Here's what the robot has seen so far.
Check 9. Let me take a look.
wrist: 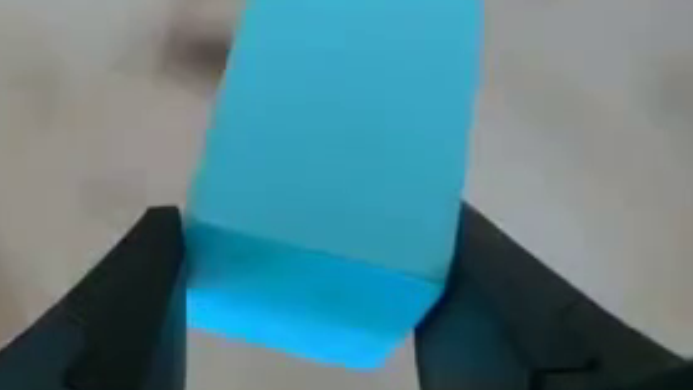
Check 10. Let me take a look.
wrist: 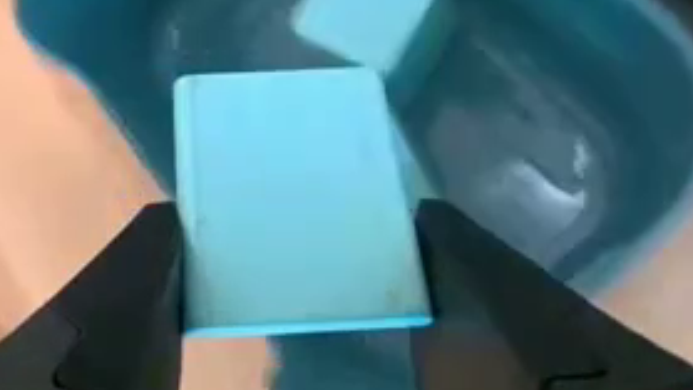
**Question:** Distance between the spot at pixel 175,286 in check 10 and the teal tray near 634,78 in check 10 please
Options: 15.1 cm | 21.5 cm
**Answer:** 15.1 cm

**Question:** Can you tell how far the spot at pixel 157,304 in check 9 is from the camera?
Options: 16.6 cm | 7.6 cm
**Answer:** 7.6 cm

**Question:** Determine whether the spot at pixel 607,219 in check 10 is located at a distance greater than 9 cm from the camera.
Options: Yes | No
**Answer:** Yes

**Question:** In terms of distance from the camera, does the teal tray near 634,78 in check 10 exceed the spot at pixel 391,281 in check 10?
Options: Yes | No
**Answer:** Yes

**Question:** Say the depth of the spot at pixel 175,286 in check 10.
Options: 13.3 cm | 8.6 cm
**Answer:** 8.6 cm

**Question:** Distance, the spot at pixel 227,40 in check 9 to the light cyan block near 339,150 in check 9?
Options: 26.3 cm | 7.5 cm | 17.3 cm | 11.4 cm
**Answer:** 17.3 cm

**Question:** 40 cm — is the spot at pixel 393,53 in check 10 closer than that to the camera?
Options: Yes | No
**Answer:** Yes

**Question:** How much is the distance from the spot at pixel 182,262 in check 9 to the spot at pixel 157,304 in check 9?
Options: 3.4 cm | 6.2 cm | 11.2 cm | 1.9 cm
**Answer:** 1.9 cm

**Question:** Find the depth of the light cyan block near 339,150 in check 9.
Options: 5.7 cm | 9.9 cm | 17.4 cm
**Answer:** 9.9 cm

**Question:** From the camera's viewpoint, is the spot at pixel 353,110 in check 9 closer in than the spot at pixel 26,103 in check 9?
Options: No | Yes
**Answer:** Yes

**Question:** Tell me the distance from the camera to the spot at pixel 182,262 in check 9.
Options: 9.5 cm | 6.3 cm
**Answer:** 9.5 cm

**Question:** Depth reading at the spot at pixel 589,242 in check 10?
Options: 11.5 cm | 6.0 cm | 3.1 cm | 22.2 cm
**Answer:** 22.2 cm

